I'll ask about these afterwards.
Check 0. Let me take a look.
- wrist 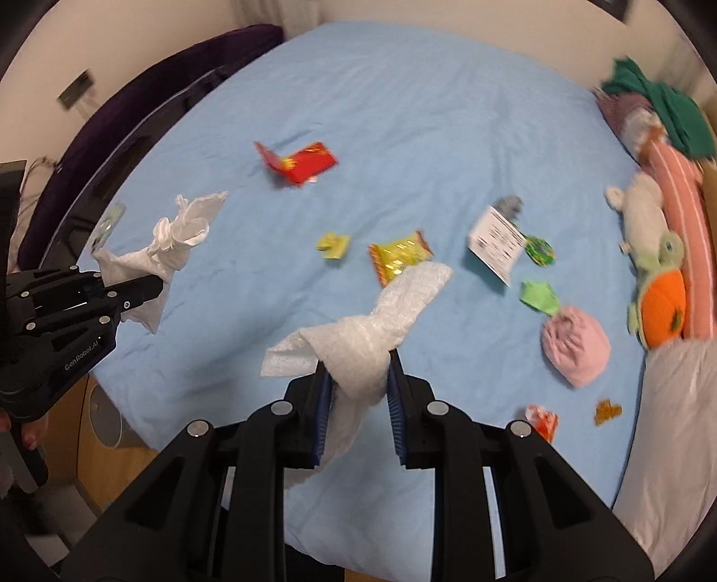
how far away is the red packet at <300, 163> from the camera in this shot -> 465 millimetres
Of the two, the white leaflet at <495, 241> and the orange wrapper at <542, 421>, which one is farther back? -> the white leaflet
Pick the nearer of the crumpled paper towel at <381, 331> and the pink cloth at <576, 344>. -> the crumpled paper towel
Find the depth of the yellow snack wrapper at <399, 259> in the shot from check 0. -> 362 millimetres
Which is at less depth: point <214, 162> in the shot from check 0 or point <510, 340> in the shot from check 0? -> point <510, 340> in the shot from check 0
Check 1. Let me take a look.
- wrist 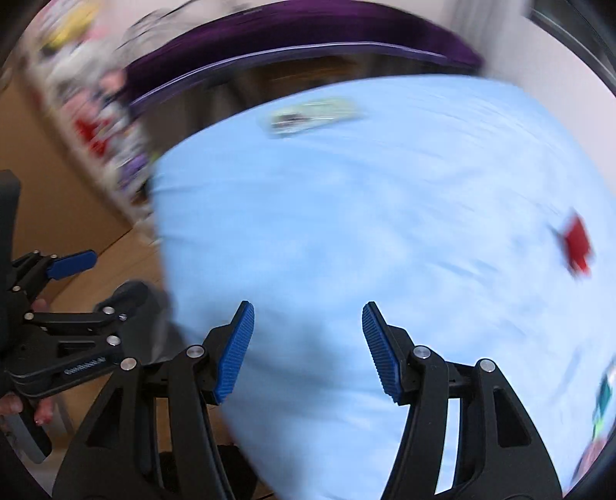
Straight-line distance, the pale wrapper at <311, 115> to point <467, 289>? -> 342 millimetres
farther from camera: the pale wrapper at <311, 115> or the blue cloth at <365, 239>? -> the pale wrapper
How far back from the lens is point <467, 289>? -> 223 millimetres
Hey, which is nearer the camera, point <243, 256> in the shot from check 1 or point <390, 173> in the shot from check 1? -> point <243, 256> in the shot from check 1
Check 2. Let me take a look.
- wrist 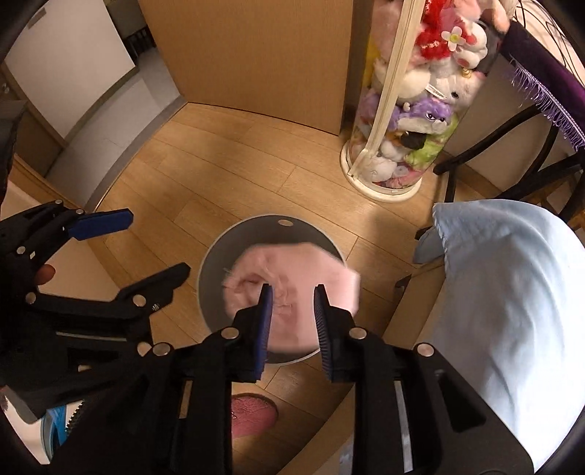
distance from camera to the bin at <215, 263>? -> 351 millimetres
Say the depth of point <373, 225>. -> 620 millimetres
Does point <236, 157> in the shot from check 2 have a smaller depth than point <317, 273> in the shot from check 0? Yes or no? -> no
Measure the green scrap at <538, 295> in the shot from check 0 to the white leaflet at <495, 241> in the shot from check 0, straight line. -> 103 millimetres
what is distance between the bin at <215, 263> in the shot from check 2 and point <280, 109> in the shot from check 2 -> 649 millimetres
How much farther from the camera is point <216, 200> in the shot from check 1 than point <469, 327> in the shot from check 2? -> 132 millimetres
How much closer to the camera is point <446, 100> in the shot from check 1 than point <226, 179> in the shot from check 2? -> 297 millimetres
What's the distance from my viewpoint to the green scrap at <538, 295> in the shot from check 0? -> 332 millimetres
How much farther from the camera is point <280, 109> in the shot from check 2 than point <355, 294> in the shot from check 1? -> 514 millimetres
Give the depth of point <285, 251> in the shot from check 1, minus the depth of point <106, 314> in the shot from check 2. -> 179 millimetres
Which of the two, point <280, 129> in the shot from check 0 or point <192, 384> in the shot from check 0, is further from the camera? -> point <280, 129> in the shot from check 0
